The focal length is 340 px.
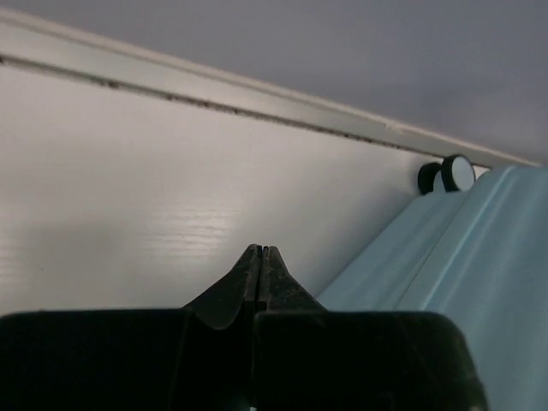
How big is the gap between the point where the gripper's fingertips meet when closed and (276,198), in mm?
154

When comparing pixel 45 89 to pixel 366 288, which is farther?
pixel 366 288

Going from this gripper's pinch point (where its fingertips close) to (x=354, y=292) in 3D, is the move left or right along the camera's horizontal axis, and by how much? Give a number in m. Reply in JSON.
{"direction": "right", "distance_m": 0.077}

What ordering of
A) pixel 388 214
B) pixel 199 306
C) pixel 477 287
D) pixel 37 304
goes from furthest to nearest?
pixel 388 214
pixel 477 287
pixel 37 304
pixel 199 306

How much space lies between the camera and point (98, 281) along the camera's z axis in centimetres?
21.3

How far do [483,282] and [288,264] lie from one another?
0.15m

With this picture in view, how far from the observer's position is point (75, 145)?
208mm

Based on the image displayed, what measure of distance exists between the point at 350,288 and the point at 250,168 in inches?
5.54

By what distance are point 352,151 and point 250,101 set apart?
134 mm

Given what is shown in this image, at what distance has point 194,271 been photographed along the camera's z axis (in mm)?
252

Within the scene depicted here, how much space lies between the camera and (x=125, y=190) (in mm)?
225

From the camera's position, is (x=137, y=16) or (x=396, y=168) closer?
(x=137, y=16)

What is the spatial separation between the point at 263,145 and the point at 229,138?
1.31 inches

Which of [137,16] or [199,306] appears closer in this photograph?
[199,306]

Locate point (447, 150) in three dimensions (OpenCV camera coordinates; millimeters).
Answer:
(254, -83, 487)

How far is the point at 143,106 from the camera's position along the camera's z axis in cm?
23.5

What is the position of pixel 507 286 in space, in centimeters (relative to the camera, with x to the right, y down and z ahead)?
(16.8, 5.8, 23.7)

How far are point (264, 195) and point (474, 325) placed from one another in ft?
0.60

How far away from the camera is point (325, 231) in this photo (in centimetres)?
33.5

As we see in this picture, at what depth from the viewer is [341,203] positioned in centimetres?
34.9

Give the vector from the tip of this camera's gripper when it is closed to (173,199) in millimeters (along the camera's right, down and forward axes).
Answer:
(-69, -21, 96)

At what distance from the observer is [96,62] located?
8.53 inches

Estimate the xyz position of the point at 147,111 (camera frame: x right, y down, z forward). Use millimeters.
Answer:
(-90, -67, 236)

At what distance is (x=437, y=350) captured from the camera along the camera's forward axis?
0.03m

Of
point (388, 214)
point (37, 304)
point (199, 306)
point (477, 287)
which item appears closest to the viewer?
point (199, 306)

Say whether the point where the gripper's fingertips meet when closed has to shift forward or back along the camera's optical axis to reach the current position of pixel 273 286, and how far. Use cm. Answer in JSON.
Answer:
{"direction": "back", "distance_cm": 5.8}

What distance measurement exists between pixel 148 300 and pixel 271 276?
0.16m
